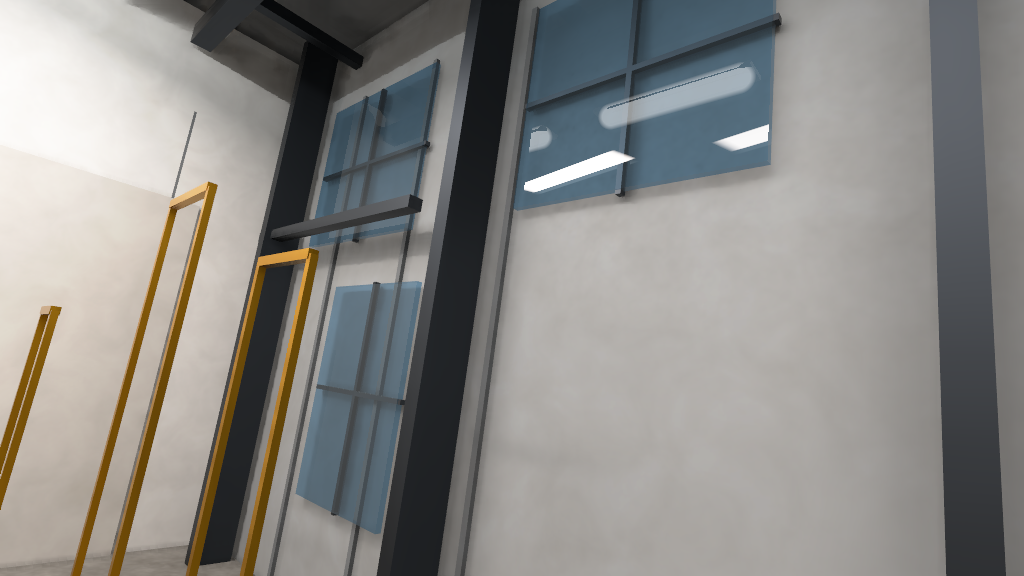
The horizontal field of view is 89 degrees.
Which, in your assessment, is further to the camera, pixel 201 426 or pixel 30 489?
pixel 201 426

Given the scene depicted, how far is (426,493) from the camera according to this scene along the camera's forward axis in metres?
2.58

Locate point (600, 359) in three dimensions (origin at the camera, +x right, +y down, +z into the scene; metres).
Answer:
(0.397, 0.321, 2.323)

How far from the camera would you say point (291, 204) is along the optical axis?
4.57 m

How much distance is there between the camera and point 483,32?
299.5cm

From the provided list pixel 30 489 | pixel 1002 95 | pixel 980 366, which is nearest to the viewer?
pixel 980 366

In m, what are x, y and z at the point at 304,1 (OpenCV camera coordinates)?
(-1.737, -2.398, 4.333)

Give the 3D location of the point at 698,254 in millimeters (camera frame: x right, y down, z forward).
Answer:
(766, -138, 2127)

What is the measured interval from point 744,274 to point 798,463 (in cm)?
69.0

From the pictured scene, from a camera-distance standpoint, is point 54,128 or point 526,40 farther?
point 54,128

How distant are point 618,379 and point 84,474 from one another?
4071 mm

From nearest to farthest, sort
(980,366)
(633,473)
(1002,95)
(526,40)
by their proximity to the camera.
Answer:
(980,366) < (1002,95) < (633,473) < (526,40)

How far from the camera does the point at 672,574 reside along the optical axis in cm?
191.0

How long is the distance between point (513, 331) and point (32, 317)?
3.51 metres

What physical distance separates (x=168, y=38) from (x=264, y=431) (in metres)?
3.40

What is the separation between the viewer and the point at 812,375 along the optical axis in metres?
1.75

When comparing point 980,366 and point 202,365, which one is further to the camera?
point 202,365

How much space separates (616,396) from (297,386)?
113.95 inches

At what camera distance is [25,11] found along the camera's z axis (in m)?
3.70

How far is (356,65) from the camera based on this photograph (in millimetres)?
4676

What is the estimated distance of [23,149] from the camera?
3664 millimetres

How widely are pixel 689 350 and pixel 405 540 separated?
1604mm

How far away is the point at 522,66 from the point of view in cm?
316.2
